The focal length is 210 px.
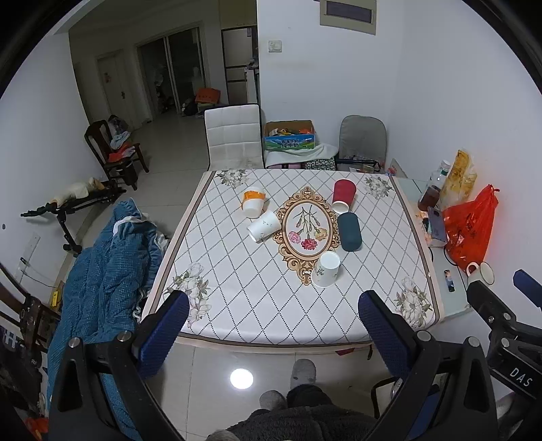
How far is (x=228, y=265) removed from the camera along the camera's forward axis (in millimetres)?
601

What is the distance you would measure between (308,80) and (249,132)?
586 millimetres

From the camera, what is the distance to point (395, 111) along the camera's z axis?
3.762 feet

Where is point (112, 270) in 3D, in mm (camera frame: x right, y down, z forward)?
(-835, 207, 831)

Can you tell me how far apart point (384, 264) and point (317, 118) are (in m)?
1.240

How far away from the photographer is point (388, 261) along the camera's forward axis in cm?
58.7

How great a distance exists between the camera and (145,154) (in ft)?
8.789

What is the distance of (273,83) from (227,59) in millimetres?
2904

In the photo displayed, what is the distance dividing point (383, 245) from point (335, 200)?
0.231m

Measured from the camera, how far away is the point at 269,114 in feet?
4.593

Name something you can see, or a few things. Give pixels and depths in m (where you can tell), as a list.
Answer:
- dark teal cup (350,231): 0.597 m
- red cup (343,196): 0.694 m
- blue quilt (108,257)
- white paper cup (326,269): 0.490 m
- patterned table (237,271): 0.588 m
- orange-banded cup (253,203): 0.681 m

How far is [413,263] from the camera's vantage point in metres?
0.575

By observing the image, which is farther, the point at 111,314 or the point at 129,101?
the point at 129,101

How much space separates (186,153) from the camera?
2.544 m

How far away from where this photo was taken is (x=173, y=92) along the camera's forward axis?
337.8 cm

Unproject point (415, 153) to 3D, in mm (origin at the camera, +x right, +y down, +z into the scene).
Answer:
(894, -484, 1017)

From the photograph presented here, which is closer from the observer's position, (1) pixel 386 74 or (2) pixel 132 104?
(1) pixel 386 74
